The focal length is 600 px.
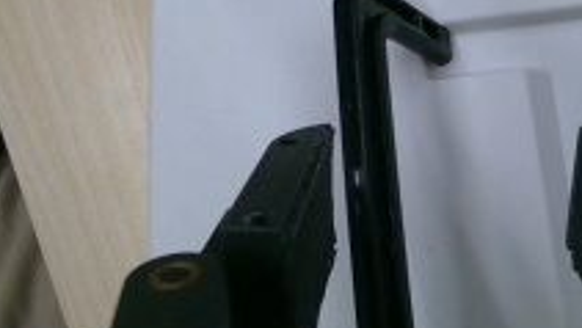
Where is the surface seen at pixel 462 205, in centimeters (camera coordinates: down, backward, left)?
(1.1, -15.5, -4.6)

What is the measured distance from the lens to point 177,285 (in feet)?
0.229

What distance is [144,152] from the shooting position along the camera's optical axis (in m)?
0.216

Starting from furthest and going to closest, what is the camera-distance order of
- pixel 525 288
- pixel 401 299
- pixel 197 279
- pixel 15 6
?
pixel 15 6, pixel 525 288, pixel 401 299, pixel 197 279

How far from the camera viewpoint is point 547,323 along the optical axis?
14.7 cm

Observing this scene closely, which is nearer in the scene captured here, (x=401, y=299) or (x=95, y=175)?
(x=401, y=299)

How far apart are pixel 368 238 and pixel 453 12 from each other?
80 millimetres

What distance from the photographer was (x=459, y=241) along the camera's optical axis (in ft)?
0.506

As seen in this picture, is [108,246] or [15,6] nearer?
[108,246]

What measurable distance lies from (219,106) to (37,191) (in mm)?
82

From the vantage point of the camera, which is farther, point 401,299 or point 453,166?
point 453,166

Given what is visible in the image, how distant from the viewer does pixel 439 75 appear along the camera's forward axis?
0.544ft

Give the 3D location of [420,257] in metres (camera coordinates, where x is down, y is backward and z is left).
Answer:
(0.025, -0.156, -0.034)

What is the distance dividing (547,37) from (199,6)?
10.4cm

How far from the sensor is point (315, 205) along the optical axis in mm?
88

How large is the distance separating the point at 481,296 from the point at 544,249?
0.067 ft

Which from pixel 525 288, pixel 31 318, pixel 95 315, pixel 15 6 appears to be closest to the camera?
pixel 525 288

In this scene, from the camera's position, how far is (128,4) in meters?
0.227

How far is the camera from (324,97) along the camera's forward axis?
172 millimetres

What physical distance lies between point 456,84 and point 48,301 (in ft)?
0.745

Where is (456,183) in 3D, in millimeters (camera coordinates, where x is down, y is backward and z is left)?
(5, -157, -45)

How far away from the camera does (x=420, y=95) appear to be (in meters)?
0.163
